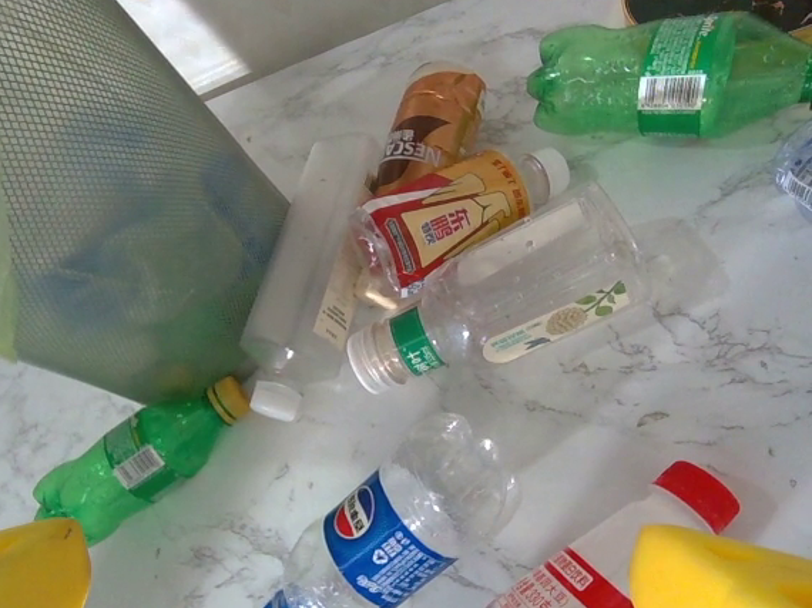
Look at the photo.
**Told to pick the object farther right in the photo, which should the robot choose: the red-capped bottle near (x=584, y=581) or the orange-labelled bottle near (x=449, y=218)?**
The red-capped bottle

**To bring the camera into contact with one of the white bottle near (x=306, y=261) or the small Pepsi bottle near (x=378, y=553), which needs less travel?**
The small Pepsi bottle

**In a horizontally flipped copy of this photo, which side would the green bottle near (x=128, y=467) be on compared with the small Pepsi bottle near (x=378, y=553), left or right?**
Right

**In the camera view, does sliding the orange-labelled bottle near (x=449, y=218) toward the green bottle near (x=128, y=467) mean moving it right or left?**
Left

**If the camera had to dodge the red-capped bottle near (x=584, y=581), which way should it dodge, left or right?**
Left

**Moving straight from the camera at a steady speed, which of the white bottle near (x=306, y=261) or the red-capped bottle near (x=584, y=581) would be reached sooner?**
The red-capped bottle

